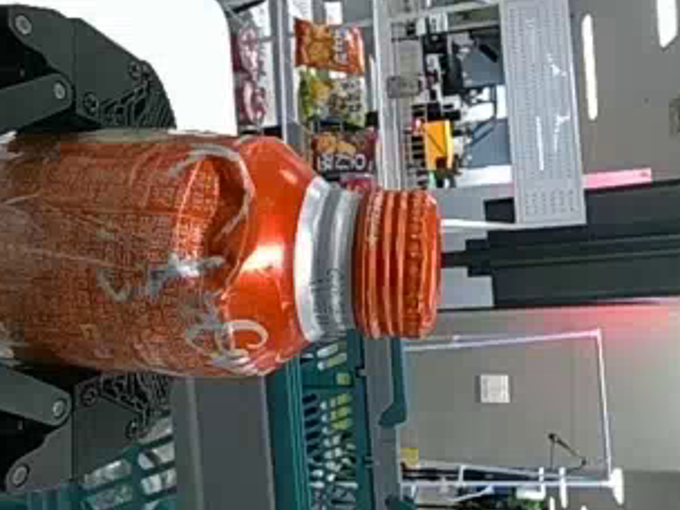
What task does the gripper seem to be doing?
Picking up or moving a bottle
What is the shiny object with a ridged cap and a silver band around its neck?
It is an orange-red metallic bottle.
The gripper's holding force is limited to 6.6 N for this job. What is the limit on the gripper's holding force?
6.6 N
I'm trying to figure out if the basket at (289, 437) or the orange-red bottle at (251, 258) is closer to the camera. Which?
the orange-red bottle
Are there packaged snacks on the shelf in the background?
Yes, there are.
